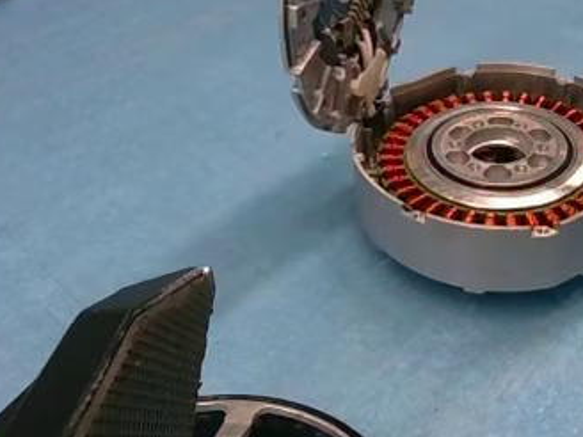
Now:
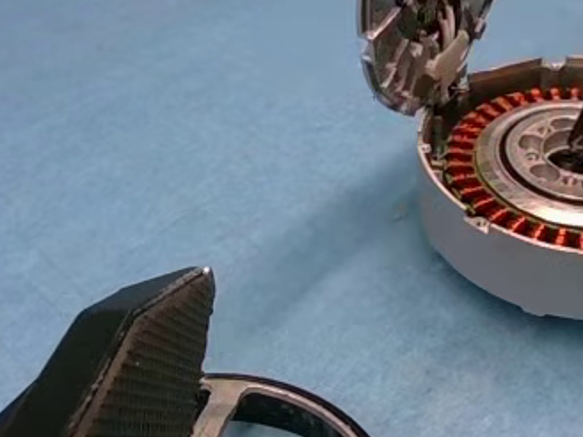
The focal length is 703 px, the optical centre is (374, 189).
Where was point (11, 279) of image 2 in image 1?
[30, 306]
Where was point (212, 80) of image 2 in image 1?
[221, 112]
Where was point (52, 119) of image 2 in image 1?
[67, 151]
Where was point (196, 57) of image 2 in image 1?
[205, 89]
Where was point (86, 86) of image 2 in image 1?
[99, 118]
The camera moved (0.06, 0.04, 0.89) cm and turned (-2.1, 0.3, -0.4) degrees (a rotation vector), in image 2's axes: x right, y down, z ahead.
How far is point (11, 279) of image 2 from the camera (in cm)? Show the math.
Match in image 1: (30, 306)
Lens distortion: small
With the camera's turn undone = (30, 306) rotated by (2.1, -0.3, 0.4) degrees = (27, 278)
Parallax in x = 27 - 11 = 16 px
Pixels from centre = 27 - 374 = -347 px
Depth = (focal length × move right - pixels from centre × move ahead) / parallax = (703 × 0.06 - (-347) × 0.89) / 16 = (42.18 - (-308.83)) / 16 = 351.01 / 16 = 21.9 cm
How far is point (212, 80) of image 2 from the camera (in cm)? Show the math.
Match in image 1: (221, 112)
Lens distortion: small
With the camera's turn undone = (221, 112) rotated by (2.1, -0.3, 0.4) degrees = (217, 85)
Parallax in x = 217 - 212 = 5 px, too small to triangulate
Depth by eye ≈ 30.2 cm
